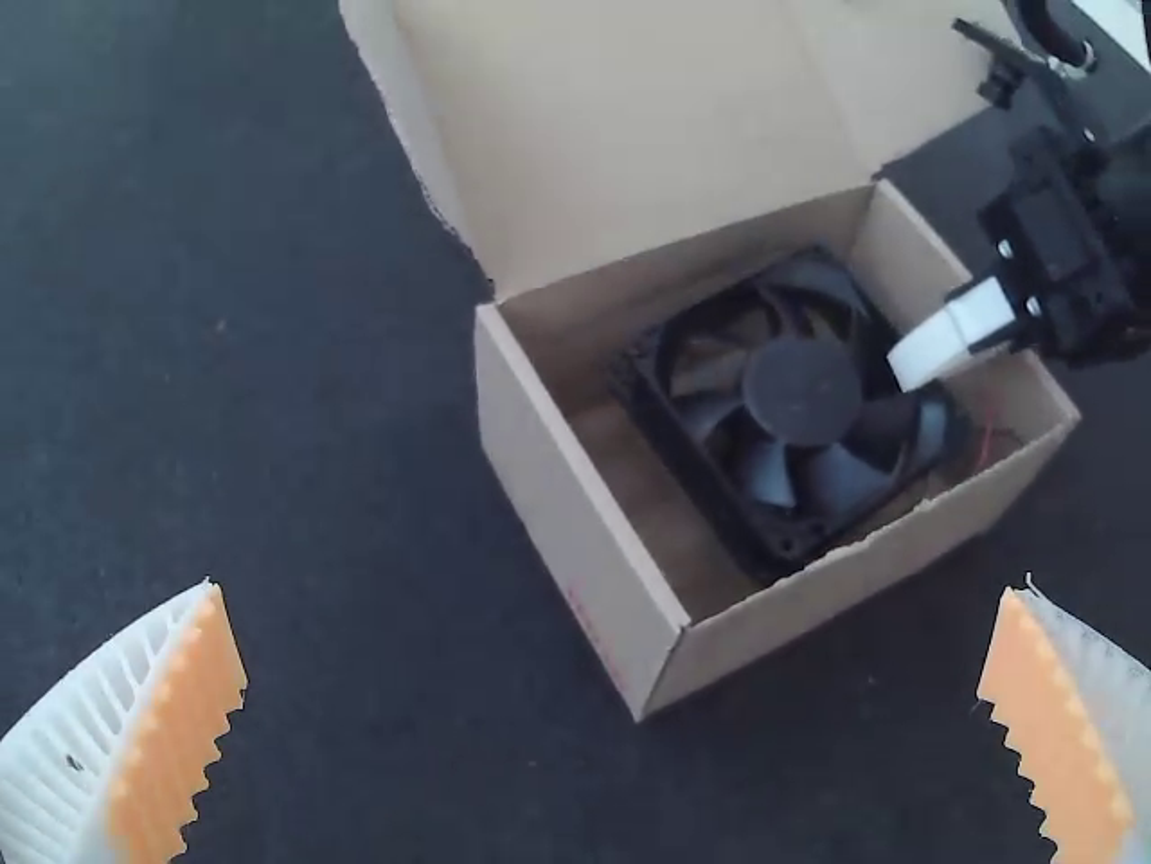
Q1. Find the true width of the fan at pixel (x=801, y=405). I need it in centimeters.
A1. ~9.6 centimeters

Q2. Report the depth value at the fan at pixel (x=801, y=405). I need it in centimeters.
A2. ~32.4 centimeters

